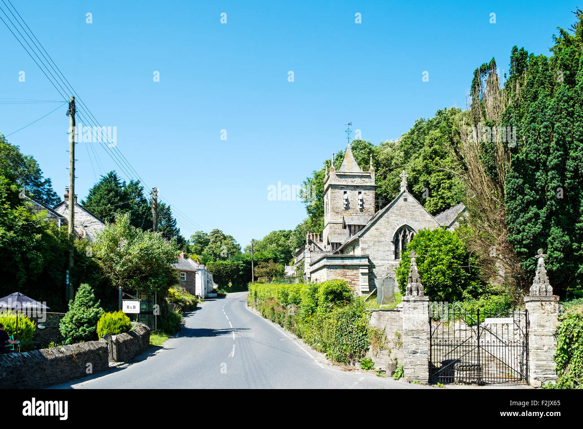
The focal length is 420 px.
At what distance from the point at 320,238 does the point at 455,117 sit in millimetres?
42621

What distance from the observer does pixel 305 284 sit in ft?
92.3

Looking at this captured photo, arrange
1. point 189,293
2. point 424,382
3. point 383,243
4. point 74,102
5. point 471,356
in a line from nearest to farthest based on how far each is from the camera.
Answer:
point 424,382, point 471,356, point 74,102, point 383,243, point 189,293

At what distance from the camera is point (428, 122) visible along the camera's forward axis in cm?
5184

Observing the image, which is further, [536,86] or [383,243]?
[383,243]

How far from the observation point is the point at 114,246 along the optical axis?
23.7 meters

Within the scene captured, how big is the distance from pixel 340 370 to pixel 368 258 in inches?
820

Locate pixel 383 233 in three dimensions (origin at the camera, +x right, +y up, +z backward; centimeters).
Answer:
(806, -163, -3659)

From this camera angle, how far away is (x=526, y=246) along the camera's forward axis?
57.6 ft

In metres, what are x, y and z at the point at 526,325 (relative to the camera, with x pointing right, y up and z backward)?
(7.16, -3.37, -12.71)

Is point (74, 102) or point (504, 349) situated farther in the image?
point (74, 102)

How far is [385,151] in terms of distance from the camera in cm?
5834

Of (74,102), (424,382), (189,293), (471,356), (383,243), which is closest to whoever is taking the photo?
(424,382)

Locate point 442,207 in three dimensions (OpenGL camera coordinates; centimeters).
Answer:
(1639, 80, -4525)

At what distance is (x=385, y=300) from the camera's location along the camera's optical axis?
2778cm

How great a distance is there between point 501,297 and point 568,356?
958 cm

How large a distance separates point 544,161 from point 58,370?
63.0 ft

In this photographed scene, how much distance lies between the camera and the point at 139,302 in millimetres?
20156

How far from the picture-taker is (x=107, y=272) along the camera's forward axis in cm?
2336

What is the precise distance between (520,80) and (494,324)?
11489mm

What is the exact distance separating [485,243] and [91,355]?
59.0ft

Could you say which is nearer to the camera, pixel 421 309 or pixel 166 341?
pixel 421 309

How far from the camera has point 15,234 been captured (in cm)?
1869
